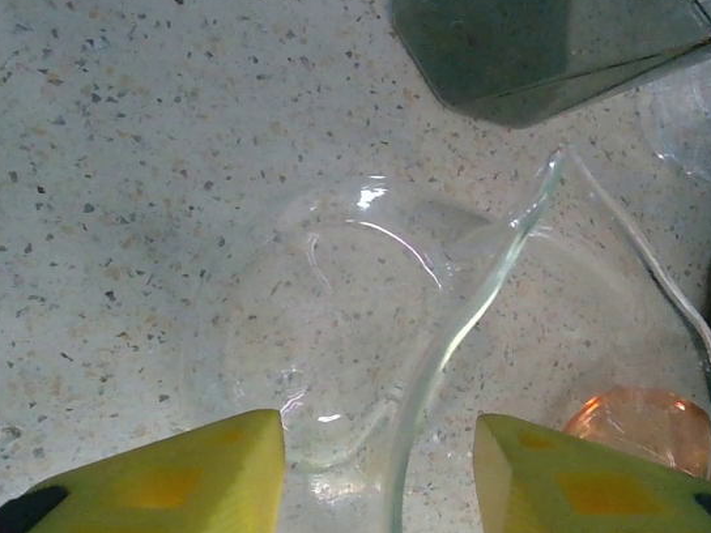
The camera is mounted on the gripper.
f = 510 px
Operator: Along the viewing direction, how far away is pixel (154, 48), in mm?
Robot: That's 154 mm.
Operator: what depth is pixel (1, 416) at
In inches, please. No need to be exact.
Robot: 6 in.
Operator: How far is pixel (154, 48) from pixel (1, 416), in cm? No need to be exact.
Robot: My estimate is 11 cm.
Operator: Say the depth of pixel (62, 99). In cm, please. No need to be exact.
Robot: Looks like 15 cm.
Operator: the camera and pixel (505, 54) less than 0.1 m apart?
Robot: No
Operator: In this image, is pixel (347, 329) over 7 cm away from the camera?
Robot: Yes
